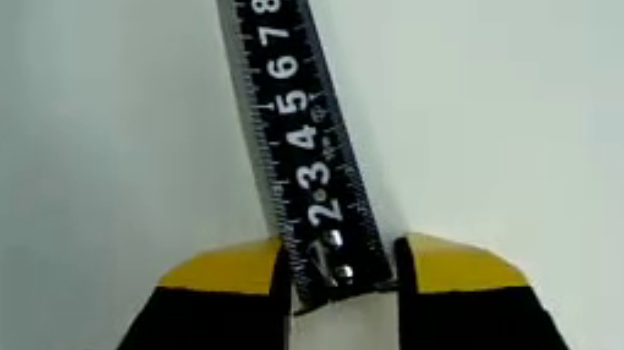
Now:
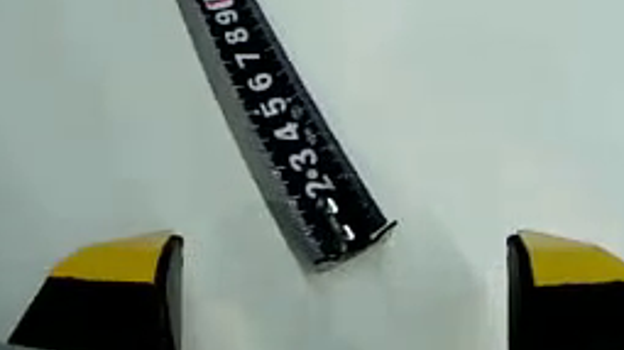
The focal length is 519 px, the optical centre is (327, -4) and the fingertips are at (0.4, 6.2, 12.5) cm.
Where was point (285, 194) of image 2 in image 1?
[283, 214]
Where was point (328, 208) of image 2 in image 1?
[330, 241]
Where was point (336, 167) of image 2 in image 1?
[349, 193]
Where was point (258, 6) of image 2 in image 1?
out of view
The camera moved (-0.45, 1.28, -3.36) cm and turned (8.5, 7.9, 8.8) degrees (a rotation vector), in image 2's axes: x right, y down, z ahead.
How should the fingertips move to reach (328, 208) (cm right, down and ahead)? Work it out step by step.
Match in image 1: (330, 241)
Lens distortion: significant, but it mostly cancels in the depth
With the camera's turn undone = (330, 241) rotated by (-8.5, -7.9, -8.8) degrees = (303, 346)
Disparity in y = 346 - 208 = 138 px
Pixels from centre = 346 - (-4) = 350 px
Depth = (focal length · move down - pixels from centre · move ahead) / disparity = (519 · 1.28 - 350 · (-3.36)) / 138 = (664.32 - (-1176)) / 138 = 1840.32 / 138 = 13.3 cm
Right of the camera ≈ 0.0 cm
Down from the camera ≈ 5.8 cm
From the fingertips = (right, down, depth) - fingertips = (0.0, 5.8, 13.3) - (0.4, 6.2, 12.5) = (-0.4, -0.4, 0.8) cm
Would closing now pinch that exact spot? maybe
